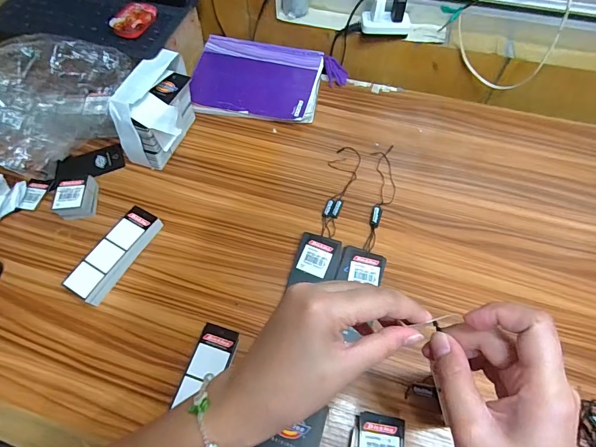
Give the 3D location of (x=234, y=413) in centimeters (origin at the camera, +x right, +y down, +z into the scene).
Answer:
(-3.7, 11.1, 22.2)

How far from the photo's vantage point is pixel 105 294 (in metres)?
0.425

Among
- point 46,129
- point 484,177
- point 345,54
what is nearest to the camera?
point 46,129

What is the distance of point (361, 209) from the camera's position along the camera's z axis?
495 mm

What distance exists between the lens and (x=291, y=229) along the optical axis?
480mm

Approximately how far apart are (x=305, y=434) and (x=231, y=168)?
349 millimetres

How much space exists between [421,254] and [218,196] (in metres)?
0.275

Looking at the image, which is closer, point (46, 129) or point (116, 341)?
point (116, 341)

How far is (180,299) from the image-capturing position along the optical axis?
1.448 ft

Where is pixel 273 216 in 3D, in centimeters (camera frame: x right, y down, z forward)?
(-3.3, -1.0, 49.2)

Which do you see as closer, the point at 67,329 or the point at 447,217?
the point at 67,329

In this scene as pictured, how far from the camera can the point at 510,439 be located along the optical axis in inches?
7.71

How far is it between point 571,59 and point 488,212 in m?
0.278

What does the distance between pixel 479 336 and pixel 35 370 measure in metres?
0.427

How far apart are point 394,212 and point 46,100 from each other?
0.507 m

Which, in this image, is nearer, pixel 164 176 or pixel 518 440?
pixel 518 440

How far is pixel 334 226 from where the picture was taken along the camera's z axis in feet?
1.577

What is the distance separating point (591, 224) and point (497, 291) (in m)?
0.180

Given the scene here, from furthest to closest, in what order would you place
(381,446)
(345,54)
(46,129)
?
(345,54) → (46,129) → (381,446)

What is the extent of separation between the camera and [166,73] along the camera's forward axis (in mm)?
486

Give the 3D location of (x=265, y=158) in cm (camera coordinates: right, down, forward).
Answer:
(-4.8, -9.6, 54.5)

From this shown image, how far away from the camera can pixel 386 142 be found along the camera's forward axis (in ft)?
1.812

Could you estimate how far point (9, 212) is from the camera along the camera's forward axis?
0.478 meters
